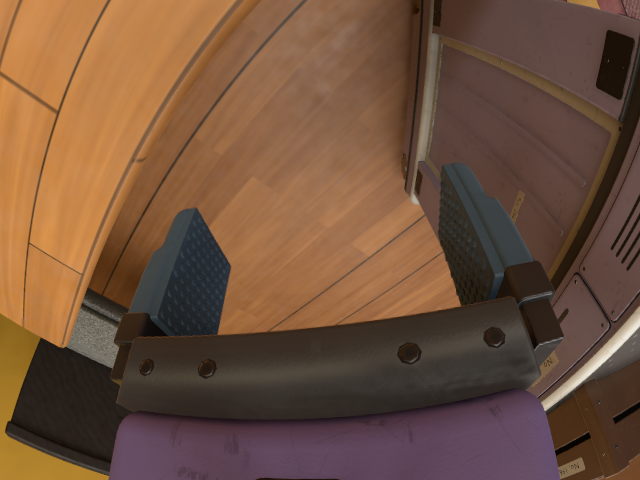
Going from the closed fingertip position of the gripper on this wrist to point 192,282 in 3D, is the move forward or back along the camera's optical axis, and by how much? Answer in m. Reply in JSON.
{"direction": "back", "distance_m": 0.018}

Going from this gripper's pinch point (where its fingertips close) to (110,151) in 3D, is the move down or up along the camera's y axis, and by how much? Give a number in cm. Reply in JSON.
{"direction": "up", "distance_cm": 7.3}

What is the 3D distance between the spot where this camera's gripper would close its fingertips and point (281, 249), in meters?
1.28

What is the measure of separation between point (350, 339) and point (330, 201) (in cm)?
120.3

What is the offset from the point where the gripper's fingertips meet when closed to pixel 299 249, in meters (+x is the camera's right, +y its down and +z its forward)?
(-0.089, 0.049, 1.278)

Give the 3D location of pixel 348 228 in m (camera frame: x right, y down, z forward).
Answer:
(0.118, -0.048, 1.351)

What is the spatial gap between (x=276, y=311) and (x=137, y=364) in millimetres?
1669

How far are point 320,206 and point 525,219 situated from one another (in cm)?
86.6

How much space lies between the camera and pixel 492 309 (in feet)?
0.20

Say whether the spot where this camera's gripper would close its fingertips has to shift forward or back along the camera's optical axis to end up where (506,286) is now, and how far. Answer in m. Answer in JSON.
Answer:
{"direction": "back", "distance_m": 0.058}

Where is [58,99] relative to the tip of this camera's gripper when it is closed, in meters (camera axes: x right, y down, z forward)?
(-0.233, -0.117, 0.075)

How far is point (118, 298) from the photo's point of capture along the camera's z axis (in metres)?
1.56

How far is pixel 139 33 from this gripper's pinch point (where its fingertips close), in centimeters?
21.0

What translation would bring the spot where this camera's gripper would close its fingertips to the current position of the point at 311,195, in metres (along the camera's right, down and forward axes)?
(-0.033, -0.160, 1.099)

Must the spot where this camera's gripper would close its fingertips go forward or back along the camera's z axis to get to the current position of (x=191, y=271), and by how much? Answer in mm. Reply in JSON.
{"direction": "back", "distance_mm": 17}

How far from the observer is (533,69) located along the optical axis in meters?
0.36

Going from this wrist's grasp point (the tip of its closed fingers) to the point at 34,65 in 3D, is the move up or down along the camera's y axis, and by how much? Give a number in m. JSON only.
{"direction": "up", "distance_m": 0.145}

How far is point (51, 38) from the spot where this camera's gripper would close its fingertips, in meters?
0.28

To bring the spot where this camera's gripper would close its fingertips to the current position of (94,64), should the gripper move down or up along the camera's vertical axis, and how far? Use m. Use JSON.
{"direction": "up", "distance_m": 0.135}

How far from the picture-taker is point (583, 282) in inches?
12.58
